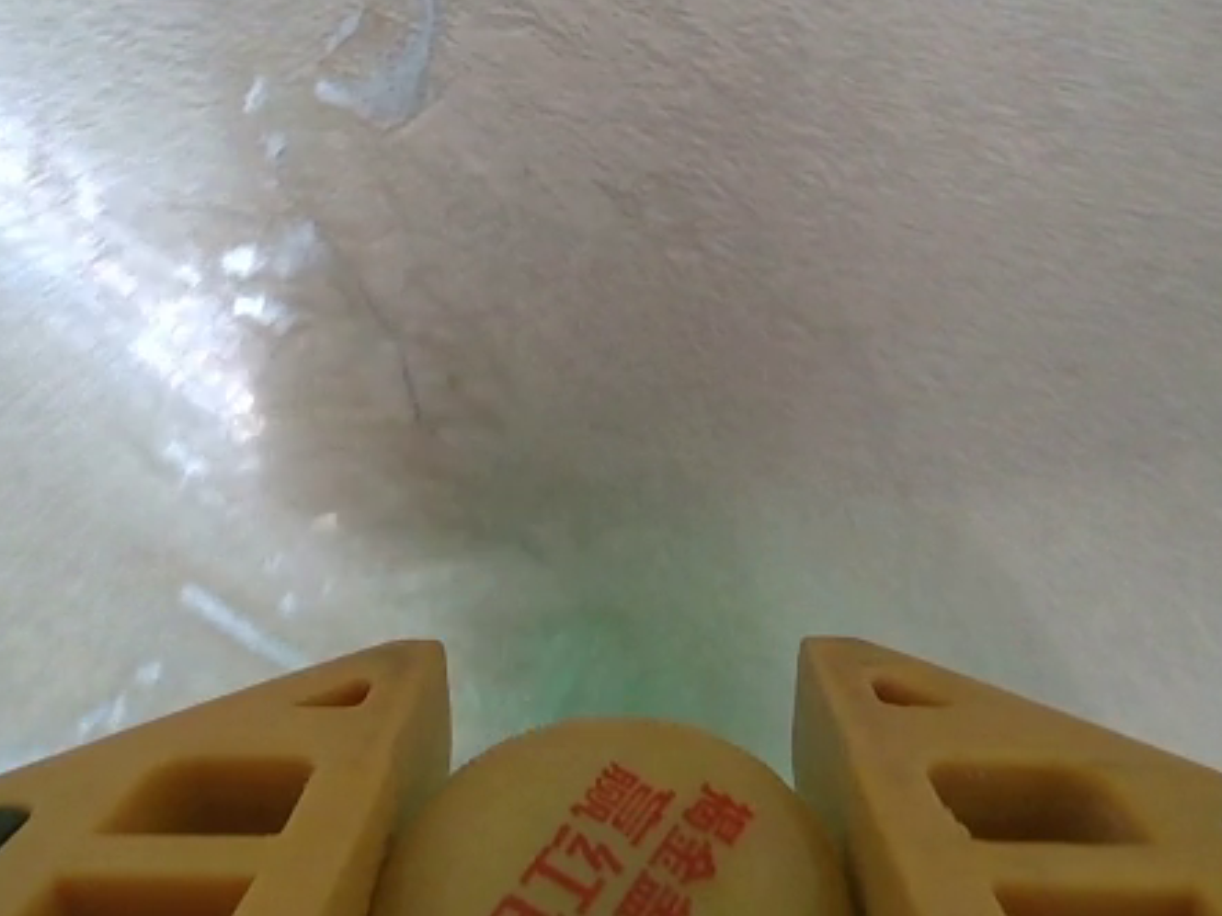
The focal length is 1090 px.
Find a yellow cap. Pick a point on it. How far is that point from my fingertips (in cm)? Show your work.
Where the fingertips would meet: pixel (624, 688), depth ≈ 9.4 cm
Yellow cap: pixel (611, 856), depth ≈ 6.3 cm
Forward = object depth − fingertip depth = 6.3 − 9.4 = -3.1 cm
Right of the fingertips ≈ -0.1 cm
Down from the fingertips ≈ -0.1 cm
Distance = √(forward² + right² + down²) = √((-3.1)² + (-0.1)² + (-0.1)²) = 3.1 cm
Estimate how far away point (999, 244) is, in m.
0.099
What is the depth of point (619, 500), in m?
0.107
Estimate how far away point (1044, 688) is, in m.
0.124
